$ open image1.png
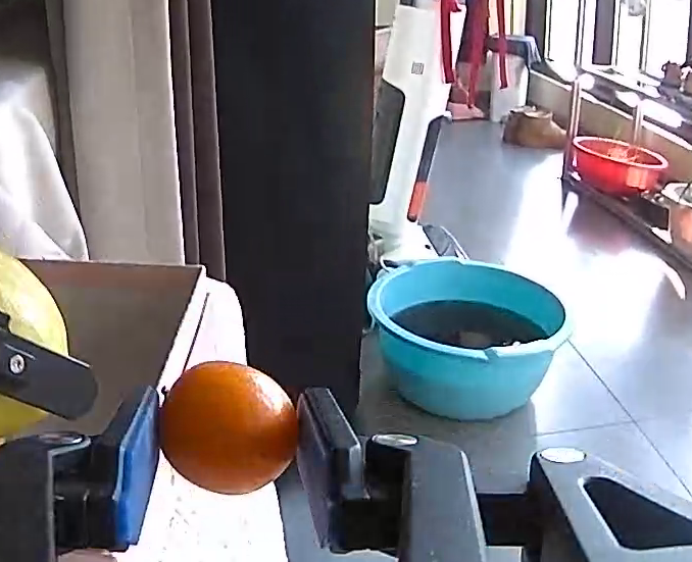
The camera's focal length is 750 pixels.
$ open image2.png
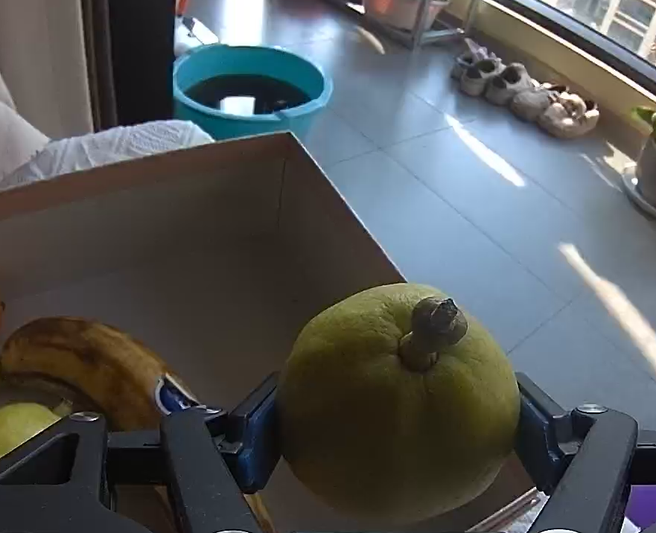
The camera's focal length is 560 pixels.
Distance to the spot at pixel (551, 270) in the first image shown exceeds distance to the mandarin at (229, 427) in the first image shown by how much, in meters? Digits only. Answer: 1.77
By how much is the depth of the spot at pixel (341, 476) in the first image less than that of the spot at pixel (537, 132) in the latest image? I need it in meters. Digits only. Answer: 1.44
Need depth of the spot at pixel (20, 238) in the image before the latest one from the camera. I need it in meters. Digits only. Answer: 0.46
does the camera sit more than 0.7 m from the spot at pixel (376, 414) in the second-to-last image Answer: yes
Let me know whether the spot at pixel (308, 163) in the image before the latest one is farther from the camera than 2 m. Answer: no
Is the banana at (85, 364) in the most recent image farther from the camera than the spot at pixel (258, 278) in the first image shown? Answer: no
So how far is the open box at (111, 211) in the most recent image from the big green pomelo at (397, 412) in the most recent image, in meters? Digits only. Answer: 0.19
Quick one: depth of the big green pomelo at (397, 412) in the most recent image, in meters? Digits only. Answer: 0.10
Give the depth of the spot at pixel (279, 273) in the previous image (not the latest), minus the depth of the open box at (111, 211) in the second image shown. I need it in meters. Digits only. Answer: 0.90
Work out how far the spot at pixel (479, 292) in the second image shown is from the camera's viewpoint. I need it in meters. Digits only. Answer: 1.06
